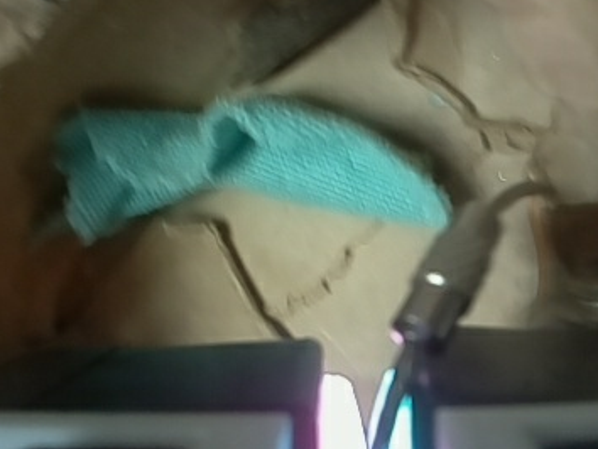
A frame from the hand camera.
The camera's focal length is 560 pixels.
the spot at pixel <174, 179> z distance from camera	18.9 centimetres
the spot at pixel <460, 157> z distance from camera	16.5 centimetres
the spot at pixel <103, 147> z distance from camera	18.1 centimetres
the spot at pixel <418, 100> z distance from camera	16.9 centimetres
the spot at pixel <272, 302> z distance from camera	20.6 centimetres
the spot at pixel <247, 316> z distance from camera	21.3 centimetres
